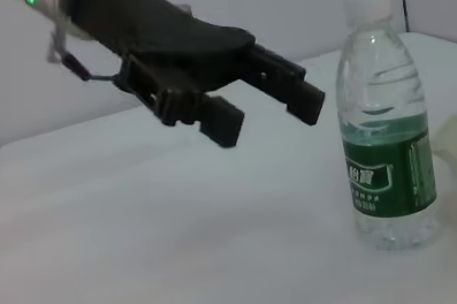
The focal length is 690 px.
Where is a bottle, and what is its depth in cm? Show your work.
Pixel: (381, 106)
Endpoints: (339, 124), (426, 113)
Apparent size = √((426 - 339)² + (124 - 113)²) = 88 px
Actual size ≈ 5.7 cm
Depth = focal length × actual size / apparent size = 690 × 5.7 / 88 = 44.7 cm
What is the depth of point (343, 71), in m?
0.462
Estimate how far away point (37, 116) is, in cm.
89.8
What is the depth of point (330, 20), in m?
1.030
